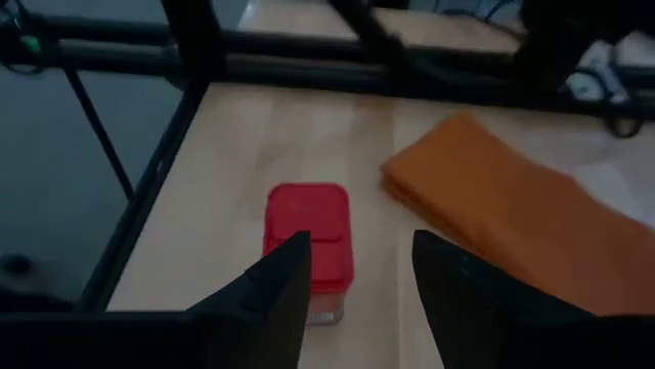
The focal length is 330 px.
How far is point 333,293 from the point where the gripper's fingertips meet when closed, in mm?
71

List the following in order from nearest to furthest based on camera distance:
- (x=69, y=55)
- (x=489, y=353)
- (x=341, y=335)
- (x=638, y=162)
(x=489, y=353)
(x=341, y=335)
(x=638, y=162)
(x=69, y=55)

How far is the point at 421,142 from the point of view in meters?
0.301

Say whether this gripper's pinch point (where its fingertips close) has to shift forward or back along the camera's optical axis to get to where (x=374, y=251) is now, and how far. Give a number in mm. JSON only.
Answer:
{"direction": "forward", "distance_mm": 152}

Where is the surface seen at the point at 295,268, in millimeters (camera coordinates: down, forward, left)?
(19, 77, 8)

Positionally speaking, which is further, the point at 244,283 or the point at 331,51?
the point at 331,51

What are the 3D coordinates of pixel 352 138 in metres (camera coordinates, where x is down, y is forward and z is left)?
(-0.046, 0.329, -0.022)

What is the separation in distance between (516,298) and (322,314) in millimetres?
154

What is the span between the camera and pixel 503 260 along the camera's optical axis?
24.6 cm

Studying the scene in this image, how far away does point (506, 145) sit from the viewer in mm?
306

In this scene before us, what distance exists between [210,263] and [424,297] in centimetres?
19.8

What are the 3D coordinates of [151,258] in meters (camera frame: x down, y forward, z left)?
(0.056, 0.254, 0.137)

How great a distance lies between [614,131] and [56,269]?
0.526 meters

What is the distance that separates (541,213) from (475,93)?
0.473ft

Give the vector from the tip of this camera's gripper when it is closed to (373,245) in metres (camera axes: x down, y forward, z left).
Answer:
(0.029, 0.154, -0.023)

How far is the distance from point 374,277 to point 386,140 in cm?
13.9

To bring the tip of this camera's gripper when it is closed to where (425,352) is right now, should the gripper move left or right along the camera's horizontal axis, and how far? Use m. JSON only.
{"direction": "right", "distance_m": 0.053}

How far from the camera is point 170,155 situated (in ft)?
1.024

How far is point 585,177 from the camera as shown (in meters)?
0.307

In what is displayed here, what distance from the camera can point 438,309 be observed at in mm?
86

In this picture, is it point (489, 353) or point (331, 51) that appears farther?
point (331, 51)

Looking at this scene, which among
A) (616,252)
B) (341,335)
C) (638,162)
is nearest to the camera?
(341,335)

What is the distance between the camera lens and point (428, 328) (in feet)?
0.750

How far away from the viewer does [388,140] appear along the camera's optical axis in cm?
32.7

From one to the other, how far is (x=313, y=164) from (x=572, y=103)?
280 mm

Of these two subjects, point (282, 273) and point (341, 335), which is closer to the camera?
point (282, 273)

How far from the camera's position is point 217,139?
1.066 feet
